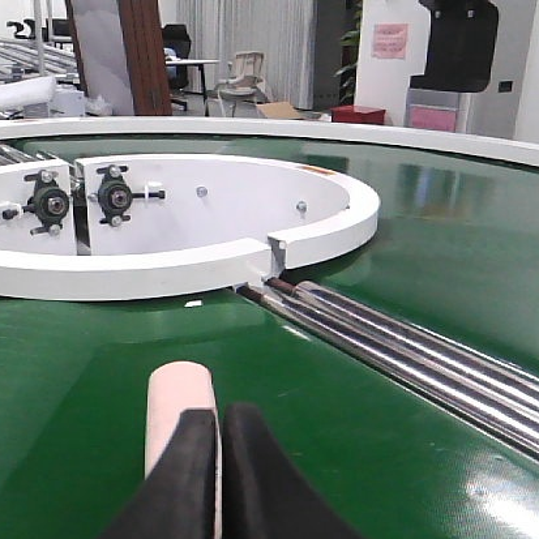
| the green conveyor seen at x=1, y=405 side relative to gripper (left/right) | left |
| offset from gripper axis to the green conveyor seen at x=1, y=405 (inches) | left by 5.9, down by 6.7 |
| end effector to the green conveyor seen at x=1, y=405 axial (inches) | 11.9 |
